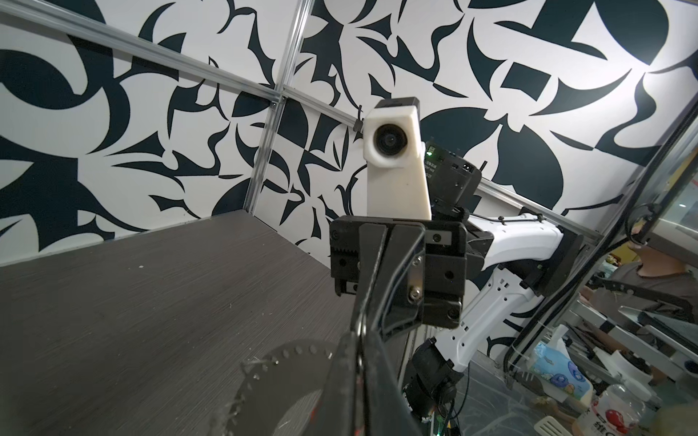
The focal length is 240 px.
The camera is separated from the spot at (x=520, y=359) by 27.6 inches.
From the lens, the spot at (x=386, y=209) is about 7.6 inches away.
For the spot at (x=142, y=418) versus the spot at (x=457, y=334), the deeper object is the spot at (x=457, y=334).
